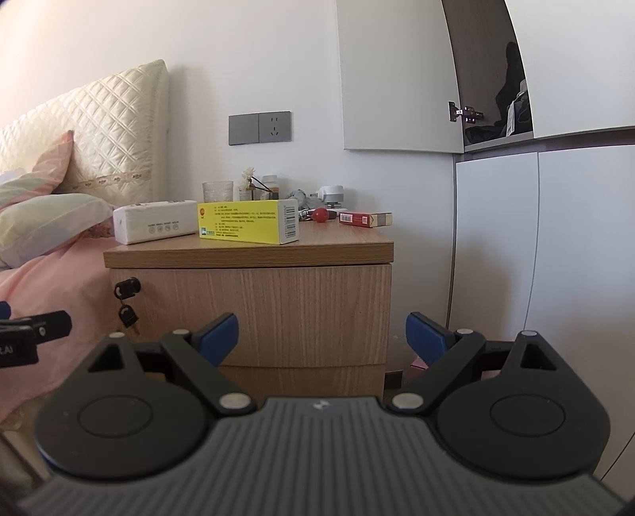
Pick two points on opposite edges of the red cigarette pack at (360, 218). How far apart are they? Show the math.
Physical span ≈ 9.5 cm
Endpoints: (339, 218), (392, 220)
Span in the image = sqrt((392 - 339)^2 + (220 - 218)^2) = 53 px
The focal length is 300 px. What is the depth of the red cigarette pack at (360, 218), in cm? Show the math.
Depth = focal length * physical span / span in the image = 300 * 9.5 / 53 = 53.8 cm
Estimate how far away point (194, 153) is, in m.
0.74
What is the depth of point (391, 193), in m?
0.79
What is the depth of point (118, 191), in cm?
60.5
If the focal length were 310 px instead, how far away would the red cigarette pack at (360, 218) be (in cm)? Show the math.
Depth = focal length * physical span / span in the image = 310 * 9.5 / 53 = 55.6 cm
